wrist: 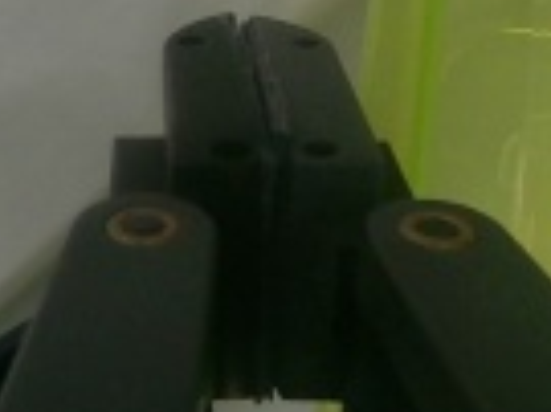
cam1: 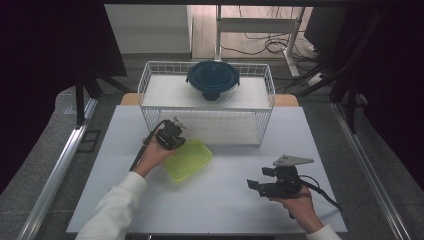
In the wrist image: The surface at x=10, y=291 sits 131 millimeters from the camera.
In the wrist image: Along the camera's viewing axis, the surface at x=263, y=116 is 92 millimeters out.
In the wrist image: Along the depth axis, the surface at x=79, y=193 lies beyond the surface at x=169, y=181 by 46 millimeters.
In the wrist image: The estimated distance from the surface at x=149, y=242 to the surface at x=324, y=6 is 70 millimeters.
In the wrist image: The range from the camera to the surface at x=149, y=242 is 76 millimeters.
